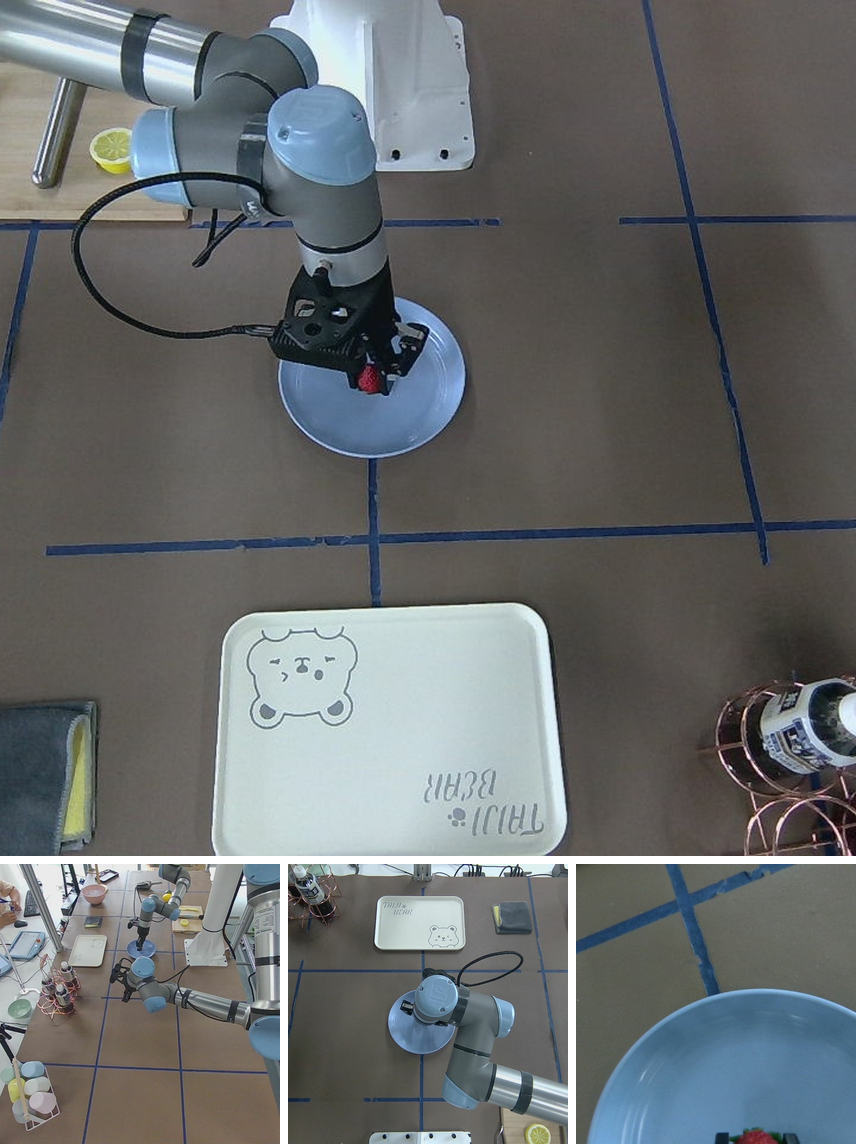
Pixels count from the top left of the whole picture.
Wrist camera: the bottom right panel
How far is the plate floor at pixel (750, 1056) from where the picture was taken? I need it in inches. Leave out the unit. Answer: 7
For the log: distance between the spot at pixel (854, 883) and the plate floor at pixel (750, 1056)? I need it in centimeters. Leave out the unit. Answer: 13
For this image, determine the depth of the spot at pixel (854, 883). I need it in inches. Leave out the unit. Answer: 7
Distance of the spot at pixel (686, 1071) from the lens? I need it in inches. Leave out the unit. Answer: 7
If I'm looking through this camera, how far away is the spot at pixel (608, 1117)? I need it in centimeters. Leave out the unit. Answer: 16
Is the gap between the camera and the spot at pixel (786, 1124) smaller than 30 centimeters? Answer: yes
